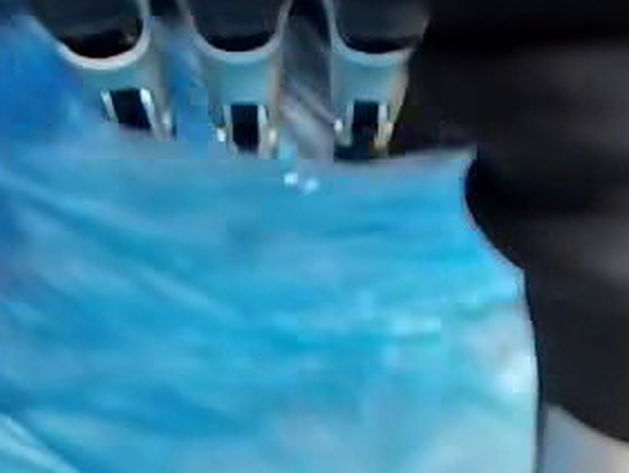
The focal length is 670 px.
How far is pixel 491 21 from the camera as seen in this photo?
2.22 inches

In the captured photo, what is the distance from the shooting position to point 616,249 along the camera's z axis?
57 mm

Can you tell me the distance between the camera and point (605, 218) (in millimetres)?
57

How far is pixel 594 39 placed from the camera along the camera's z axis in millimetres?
51

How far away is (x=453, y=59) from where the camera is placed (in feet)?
0.20

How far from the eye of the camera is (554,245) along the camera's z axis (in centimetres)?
6.1

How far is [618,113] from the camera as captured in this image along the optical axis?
0.168 feet
